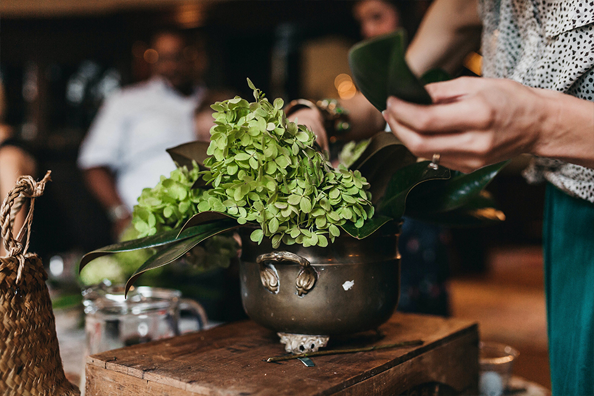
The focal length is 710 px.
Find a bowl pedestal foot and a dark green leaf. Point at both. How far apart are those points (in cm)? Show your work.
Bowl pedestal foot: pixel (302, 342), depth ~ 90.1 cm
Dark green leaf: pixel (155, 240), depth ~ 88.8 cm
Offset across the image ~ 22.6 cm
Depth offset = 90.1 - 88.8 = 1.3 cm
Total distance = sqrt(offset across the image**2 + depth offset**2) = sqrt(22.6**2 + 1.3**2) = 22.6 cm
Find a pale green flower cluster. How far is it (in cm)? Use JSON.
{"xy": [278, 176], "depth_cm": 82.8}
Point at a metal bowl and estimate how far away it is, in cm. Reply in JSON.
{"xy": [322, 283], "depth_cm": 87.5}
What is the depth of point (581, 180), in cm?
95.4
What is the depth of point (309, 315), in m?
0.877
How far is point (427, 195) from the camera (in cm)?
98.9
